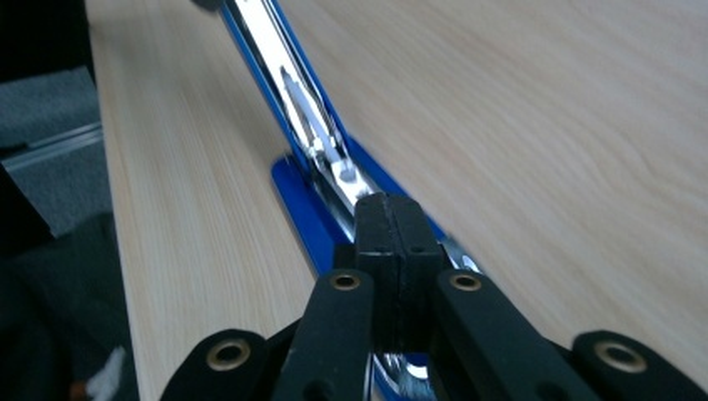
Tell me the distance from the camera to the spot at (618,84). Answer in centimeters. Return JSON. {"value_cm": 22.4}
How far from the camera would you say the spot at (338,191) is in centimeters? Return JSON. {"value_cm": 15.3}
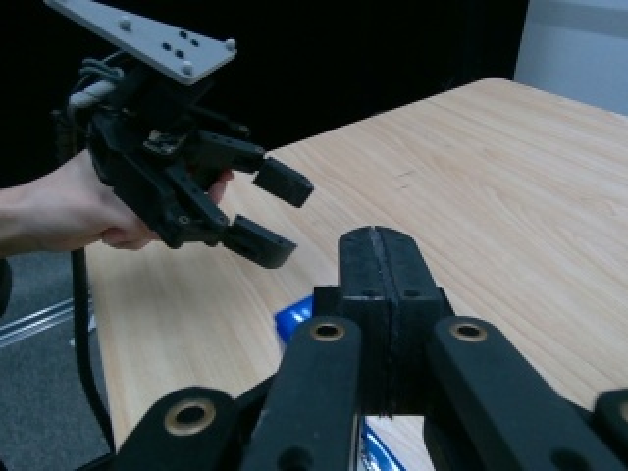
Tell me the distance from the camera to the spot at (352,142). Answer in centimeters. Return JSON. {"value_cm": 51.2}
How far from the camera would you say the spot at (57,309) is in centimeters? Return JSON. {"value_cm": 128.6}
